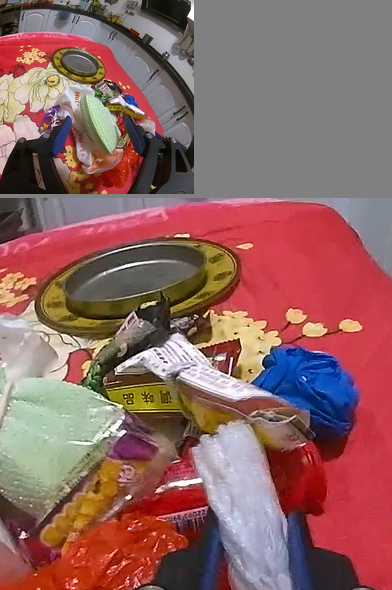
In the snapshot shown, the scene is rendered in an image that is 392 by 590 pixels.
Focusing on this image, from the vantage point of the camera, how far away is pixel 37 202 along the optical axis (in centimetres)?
134.7

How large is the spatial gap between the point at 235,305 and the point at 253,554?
0.789 ft

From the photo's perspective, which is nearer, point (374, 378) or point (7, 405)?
point (7, 405)

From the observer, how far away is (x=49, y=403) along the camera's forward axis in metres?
0.16

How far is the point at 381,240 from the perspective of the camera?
3.981 ft

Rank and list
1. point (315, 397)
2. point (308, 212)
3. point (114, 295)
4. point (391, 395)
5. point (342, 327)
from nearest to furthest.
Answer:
1. point (315, 397)
2. point (391, 395)
3. point (342, 327)
4. point (114, 295)
5. point (308, 212)

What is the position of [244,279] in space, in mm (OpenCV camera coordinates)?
(42, -104, 344)

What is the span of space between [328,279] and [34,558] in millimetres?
315

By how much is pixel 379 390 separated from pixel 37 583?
0.690 feet

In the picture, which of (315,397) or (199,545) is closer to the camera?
(199,545)

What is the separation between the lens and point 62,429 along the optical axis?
0.508ft

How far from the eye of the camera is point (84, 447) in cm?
14.9

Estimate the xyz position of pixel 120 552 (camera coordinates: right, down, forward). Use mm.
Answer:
(-27, 52, 123)

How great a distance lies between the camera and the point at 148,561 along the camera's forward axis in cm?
12.0

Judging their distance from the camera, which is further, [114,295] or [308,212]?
[308,212]

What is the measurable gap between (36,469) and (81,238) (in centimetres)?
46.3

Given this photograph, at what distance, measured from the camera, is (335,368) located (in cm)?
22.0

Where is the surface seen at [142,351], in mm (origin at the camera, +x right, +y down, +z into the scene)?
(-30, -24, 216)

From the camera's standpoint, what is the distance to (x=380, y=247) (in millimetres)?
1230

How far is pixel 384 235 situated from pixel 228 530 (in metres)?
1.39

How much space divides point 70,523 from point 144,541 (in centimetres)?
3.2

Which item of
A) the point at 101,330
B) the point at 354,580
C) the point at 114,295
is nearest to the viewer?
the point at 354,580

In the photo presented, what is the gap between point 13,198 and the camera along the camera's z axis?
4.269 feet
